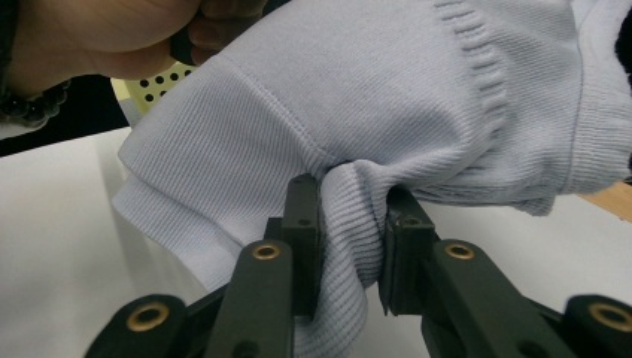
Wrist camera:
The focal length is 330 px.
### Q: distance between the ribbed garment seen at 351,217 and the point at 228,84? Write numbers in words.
Fifty-two millimetres.

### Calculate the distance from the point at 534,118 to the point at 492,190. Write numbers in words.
Twenty-six millimetres.

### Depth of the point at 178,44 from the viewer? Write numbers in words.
One hundred fifty-nine millimetres.

